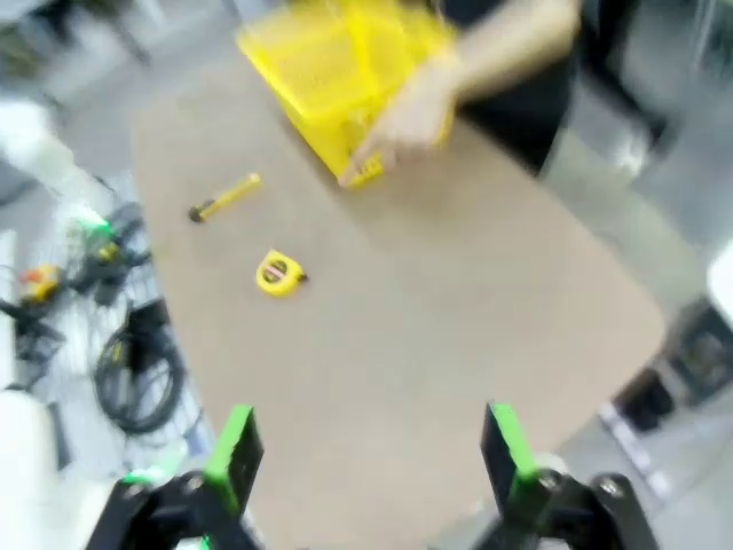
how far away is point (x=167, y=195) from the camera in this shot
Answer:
Its depth is about 740 mm.
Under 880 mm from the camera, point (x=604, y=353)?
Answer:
yes
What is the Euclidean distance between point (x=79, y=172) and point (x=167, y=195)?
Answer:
About 354 mm.
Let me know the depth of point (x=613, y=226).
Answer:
1545 mm or so.
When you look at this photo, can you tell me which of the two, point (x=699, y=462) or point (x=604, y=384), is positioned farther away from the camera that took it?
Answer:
Looks like point (x=699, y=462).
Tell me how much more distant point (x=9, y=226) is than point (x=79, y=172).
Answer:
Depth difference is 1367 mm.
